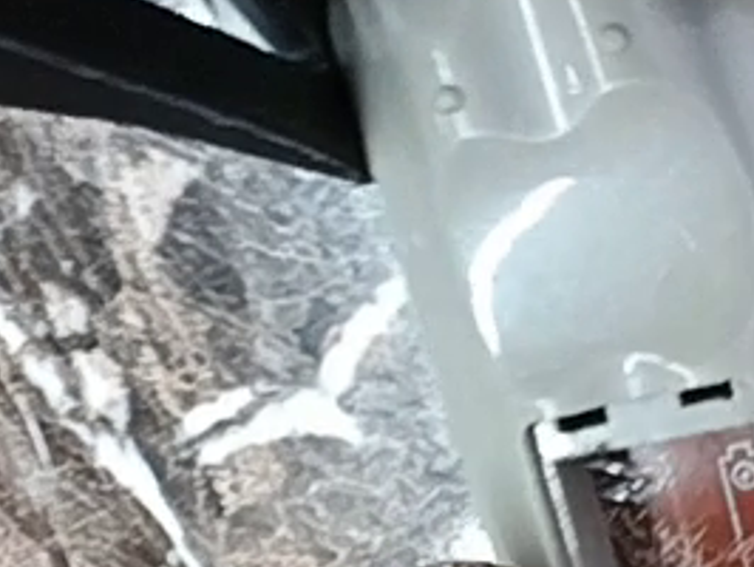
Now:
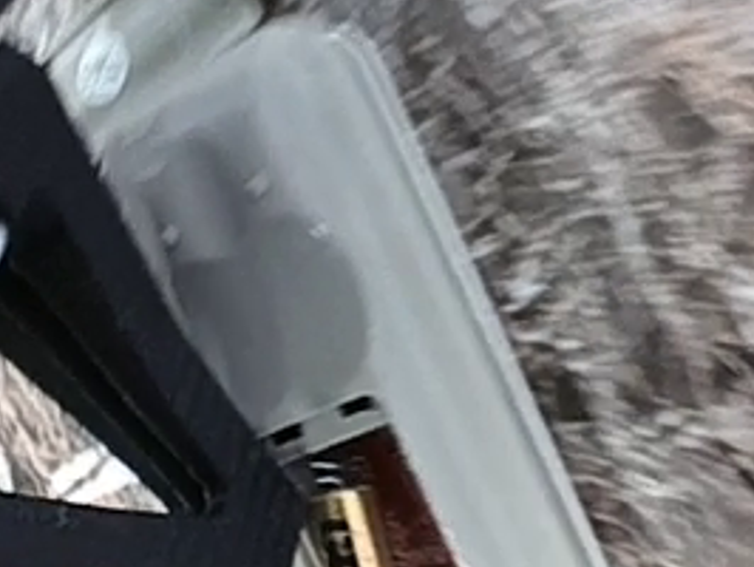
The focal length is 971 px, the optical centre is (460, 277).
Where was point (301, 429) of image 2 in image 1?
[608, 414]
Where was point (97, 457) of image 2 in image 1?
[251, 397]
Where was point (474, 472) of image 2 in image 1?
out of view
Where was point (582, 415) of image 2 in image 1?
out of view
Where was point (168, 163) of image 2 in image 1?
out of view
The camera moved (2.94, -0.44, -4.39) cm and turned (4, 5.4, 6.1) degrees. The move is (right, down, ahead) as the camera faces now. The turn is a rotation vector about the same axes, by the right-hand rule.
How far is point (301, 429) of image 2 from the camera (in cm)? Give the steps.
Same point in image 1: (608, 414)
Lens distortion: small
With the camera's turn undone = (608, 414) rotated by (-4, -5.4, -6.1) degrees = (534, 470)
Parallax in x = 534 - 301 = 233 px
Pixels from centre = 534 - 460 = 74 px
Depth = (focal length * move right - pixels from centre * move ahead) / parallax = (971 * 2.94 - 74 * (-4.39)) / 233 = (2854.74 - (-324.86)) / 233 = 3179.6 / 233 = 13.6 cm
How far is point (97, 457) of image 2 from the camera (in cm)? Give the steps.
Same point in image 1: (251, 397)
Lens distortion: too large to triangulate
Estimated depth: about 17.5 cm
